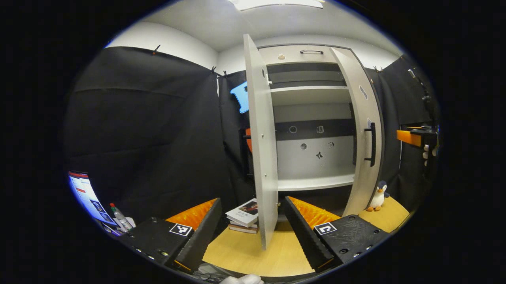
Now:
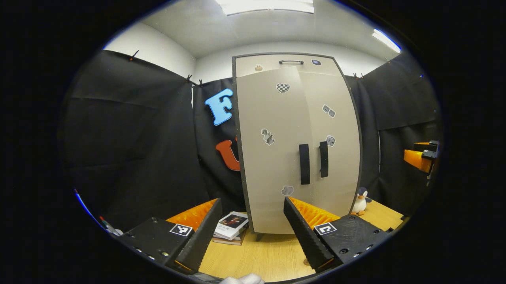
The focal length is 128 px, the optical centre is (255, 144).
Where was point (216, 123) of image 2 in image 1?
[241, 111]
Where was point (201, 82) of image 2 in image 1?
[225, 73]
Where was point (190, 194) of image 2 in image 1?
[213, 180]
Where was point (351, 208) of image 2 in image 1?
[369, 202]
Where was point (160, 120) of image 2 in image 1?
[186, 108]
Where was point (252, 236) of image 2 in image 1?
hidden
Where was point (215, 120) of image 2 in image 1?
[241, 108]
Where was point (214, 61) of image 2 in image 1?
[236, 54]
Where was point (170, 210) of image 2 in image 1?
[191, 194]
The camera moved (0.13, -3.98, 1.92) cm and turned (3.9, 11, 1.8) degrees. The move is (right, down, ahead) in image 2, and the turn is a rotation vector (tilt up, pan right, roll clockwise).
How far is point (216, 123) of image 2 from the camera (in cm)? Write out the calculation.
Match in image 1: (241, 111)
Lens distortion: too large to triangulate
Depth by eye ≈ 105.2 cm
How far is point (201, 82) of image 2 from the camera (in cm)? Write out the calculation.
Match in image 1: (225, 73)
Lens distortion: too large to triangulate
Depth by eye ≈ 104.8 cm
